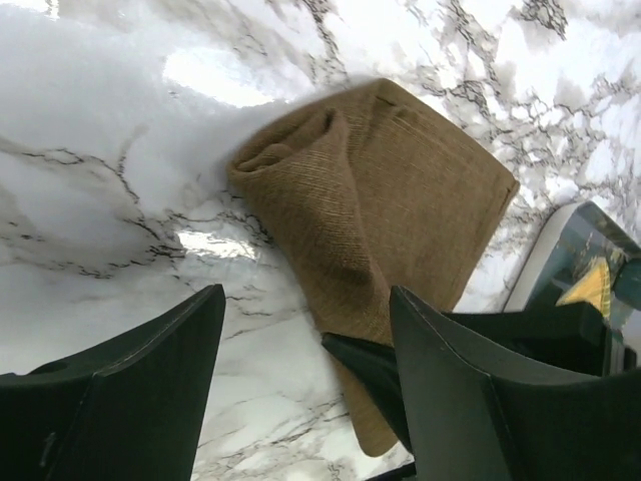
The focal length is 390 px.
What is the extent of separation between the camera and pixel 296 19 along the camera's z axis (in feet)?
0.506

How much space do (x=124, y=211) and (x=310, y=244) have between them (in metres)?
0.074

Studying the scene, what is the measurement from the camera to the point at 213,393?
19.9cm

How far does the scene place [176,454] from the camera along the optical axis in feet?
0.335

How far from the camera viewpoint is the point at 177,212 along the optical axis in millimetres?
154

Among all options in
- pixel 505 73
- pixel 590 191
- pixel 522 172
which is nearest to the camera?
pixel 505 73

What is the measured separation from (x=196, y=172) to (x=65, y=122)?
4.5cm

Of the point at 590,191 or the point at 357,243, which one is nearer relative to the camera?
the point at 357,243

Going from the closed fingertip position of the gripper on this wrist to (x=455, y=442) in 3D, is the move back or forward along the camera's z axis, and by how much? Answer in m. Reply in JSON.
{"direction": "back", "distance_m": 0.071}

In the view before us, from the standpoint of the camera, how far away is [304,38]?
159 mm

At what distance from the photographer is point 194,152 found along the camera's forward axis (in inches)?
5.89

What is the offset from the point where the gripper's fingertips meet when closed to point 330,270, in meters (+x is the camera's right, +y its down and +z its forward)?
(0.009, -0.008, 0.030)

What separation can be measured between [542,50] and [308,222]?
218 millimetres

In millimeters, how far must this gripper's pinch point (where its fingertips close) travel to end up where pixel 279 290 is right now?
53

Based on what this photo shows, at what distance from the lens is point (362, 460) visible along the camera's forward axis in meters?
0.318

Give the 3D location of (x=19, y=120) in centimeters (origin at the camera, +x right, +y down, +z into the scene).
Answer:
(-9.1, -3.7, 11.6)

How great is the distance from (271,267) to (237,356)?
0.164ft

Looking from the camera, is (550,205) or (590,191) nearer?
(550,205)

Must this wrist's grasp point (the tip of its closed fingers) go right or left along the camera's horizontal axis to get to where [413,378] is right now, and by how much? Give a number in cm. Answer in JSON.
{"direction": "right", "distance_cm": 3.3}

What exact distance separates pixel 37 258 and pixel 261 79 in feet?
0.339

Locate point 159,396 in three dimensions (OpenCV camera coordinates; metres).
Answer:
(-0.038, 0.035, 0.091)

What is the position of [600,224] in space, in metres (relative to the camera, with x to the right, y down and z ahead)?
(0.309, -0.023, 0.433)

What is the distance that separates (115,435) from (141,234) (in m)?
0.091

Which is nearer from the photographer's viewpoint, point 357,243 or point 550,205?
point 357,243

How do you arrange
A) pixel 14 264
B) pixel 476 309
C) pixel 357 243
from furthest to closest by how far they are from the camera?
pixel 476 309, pixel 357 243, pixel 14 264

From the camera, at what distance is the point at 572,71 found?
294 millimetres

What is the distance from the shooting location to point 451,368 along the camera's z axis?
8.0 centimetres
